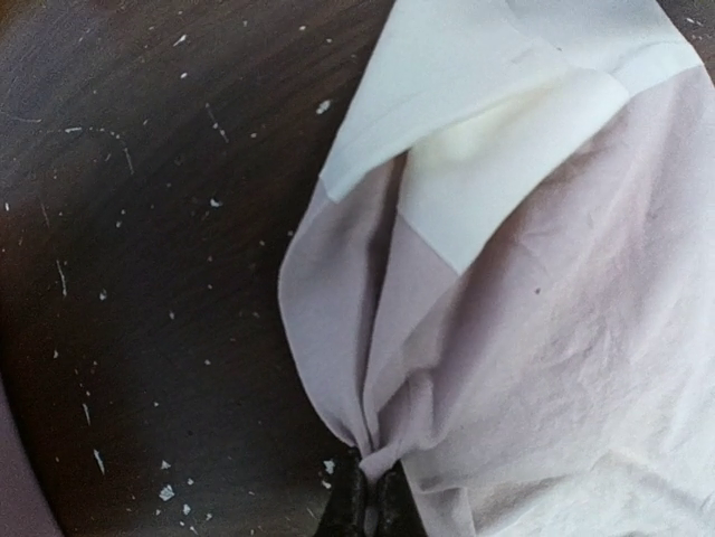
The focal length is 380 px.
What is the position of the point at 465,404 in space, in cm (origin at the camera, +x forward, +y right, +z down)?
(9.2, 2.5, 3.2)

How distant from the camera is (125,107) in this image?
11.4cm

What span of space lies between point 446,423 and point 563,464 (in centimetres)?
4.2

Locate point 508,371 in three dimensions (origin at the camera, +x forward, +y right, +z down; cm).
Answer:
(9.3, 3.7, 2.4)

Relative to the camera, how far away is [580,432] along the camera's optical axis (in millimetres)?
92

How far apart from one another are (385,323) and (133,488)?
0.430 feet

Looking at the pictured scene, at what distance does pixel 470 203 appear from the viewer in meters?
0.086

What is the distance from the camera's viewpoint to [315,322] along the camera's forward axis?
0.306 ft

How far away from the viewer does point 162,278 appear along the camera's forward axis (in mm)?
113

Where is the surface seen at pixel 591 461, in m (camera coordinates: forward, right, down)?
(0.092, 0.069, 0.056)

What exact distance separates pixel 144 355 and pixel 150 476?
51 millimetres

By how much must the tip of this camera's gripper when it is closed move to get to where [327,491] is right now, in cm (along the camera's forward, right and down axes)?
(1.6, -1.4, 1.7)

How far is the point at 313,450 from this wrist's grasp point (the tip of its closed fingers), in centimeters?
2.4

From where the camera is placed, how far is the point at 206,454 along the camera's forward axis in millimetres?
114

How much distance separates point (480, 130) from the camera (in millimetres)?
87

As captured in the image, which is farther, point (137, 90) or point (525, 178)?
point (137, 90)

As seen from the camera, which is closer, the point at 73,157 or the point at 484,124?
the point at 484,124

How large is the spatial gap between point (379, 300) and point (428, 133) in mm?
43

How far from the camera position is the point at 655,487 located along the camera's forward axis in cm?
9.2

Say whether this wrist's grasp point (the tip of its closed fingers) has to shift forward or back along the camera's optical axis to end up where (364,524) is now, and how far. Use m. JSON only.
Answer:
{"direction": "back", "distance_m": 0.030}

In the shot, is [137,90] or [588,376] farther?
[137,90]

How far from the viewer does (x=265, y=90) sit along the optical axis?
0.353ft

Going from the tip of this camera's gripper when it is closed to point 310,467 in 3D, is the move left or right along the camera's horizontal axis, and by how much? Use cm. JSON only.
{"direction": "left", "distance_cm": 2.0}

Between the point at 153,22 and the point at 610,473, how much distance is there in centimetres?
23.7

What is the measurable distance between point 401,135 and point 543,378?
7.4 centimetres
